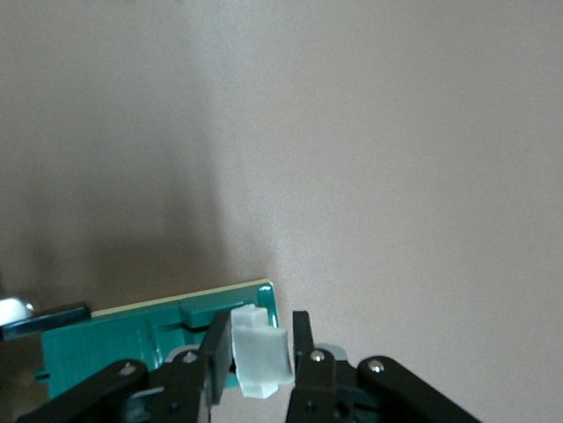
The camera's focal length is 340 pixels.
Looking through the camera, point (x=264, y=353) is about 14.6 cm away.
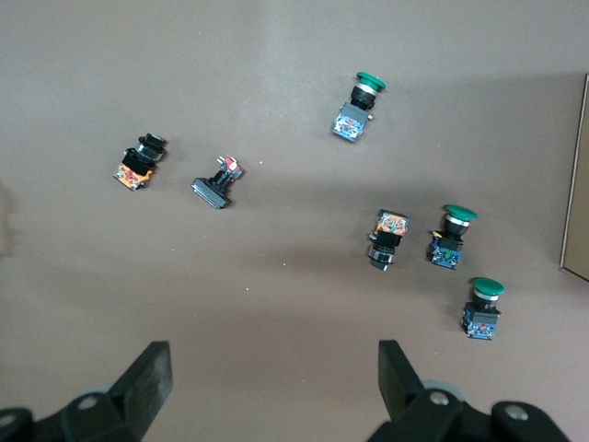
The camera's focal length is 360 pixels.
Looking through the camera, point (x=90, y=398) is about 11.1 cm away.
